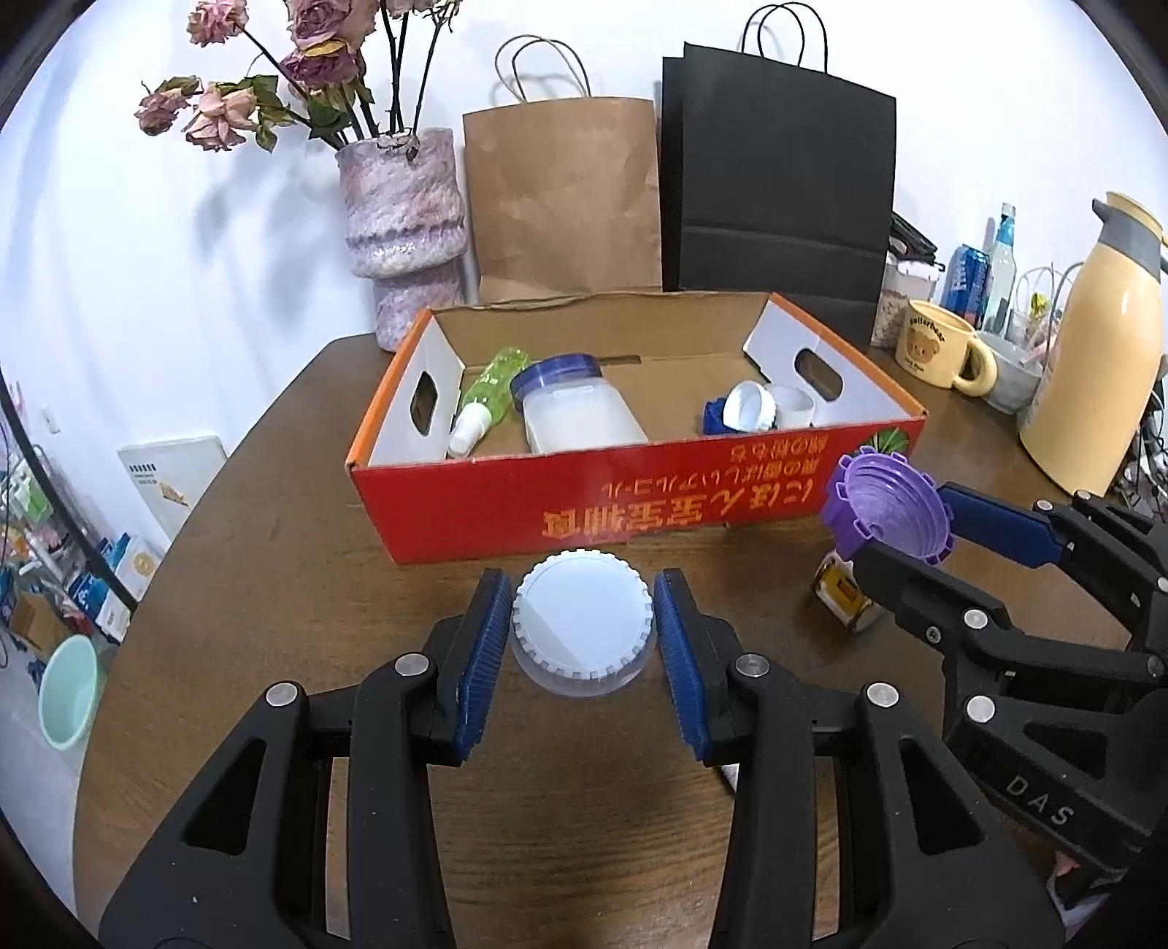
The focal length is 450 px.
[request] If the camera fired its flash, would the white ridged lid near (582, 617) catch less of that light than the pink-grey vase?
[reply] no
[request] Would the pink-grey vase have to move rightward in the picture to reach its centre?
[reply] yes
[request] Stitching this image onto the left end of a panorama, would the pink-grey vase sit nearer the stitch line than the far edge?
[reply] no
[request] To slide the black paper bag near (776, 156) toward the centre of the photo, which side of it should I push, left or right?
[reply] right
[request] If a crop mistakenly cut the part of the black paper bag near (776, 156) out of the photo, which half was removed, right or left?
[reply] right
